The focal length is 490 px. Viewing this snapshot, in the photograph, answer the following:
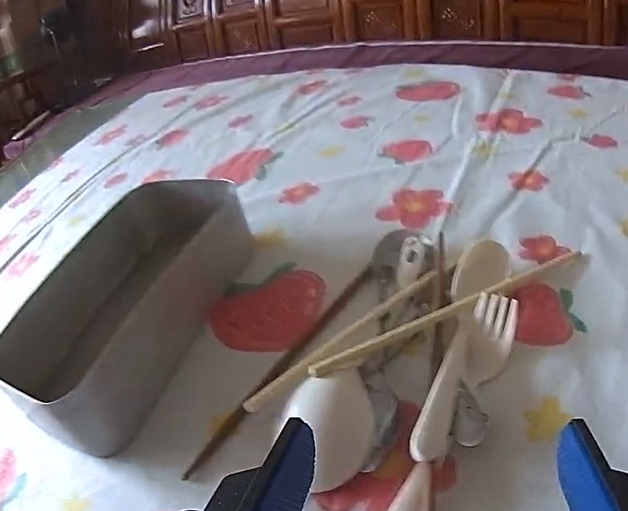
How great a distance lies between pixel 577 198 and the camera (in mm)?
339

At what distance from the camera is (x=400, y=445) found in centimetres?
22.0

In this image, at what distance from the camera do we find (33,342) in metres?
0.317

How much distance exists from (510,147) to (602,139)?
0.095 meters

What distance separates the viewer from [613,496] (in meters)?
0.069

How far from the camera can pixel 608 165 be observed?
368 millimetres

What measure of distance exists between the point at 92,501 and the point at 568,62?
3.524 feet

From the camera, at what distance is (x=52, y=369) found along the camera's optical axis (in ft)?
1.085

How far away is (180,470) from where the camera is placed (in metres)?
0.240

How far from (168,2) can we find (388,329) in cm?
173.6

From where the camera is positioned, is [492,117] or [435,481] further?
[492,117]

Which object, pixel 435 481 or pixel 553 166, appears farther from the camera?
pixel 553 166

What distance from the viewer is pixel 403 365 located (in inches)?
10.16

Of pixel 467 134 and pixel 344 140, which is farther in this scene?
pixel 344 140

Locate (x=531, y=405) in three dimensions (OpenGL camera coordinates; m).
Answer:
(0.105, -0.074, -0.216)

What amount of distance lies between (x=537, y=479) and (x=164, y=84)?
1523mm

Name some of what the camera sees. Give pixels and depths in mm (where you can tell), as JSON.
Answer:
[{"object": "grey tin", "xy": [120, 321]}, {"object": "white spoon", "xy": [335, 417], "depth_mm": 215}, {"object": "cream fork", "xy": [467, 369], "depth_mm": 239}, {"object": "pale chopsticks", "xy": [407, 329], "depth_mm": 250}]

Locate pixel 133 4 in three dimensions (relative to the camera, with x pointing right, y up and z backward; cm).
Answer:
(-76.5, 98.0, -167.7)
